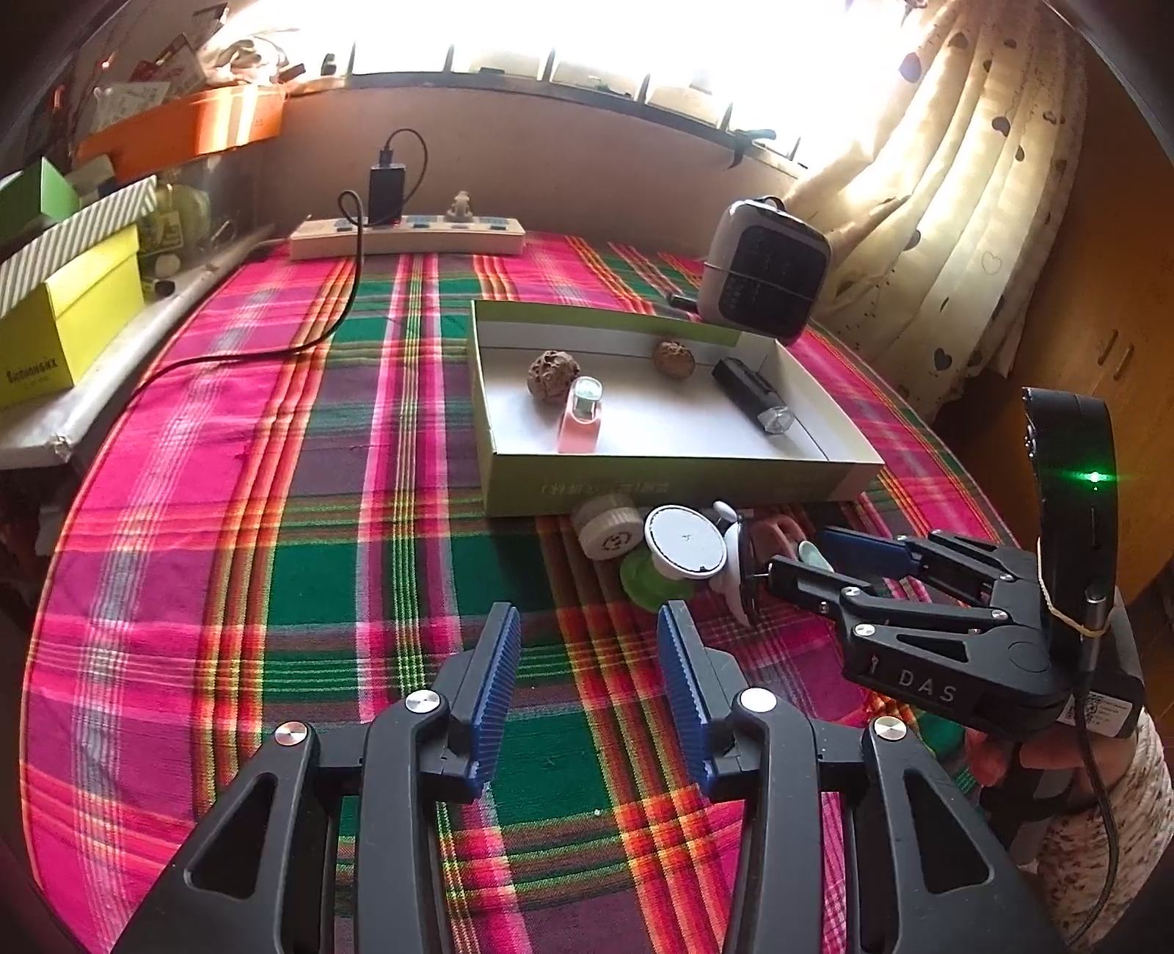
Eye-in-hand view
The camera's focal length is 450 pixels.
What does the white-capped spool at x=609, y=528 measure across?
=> 0.026 meters
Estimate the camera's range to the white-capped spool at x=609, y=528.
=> 0.169 meters
